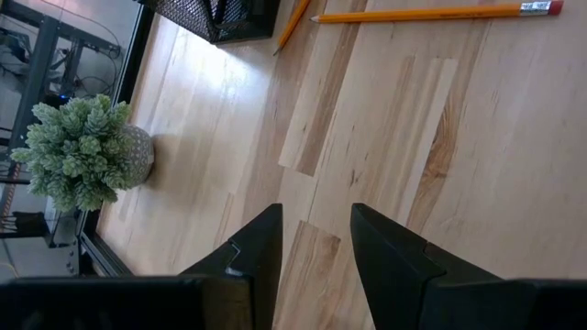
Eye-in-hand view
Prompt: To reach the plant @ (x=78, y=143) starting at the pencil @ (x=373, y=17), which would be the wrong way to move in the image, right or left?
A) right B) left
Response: A

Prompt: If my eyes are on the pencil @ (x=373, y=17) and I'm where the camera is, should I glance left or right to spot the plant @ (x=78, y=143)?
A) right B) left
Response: B

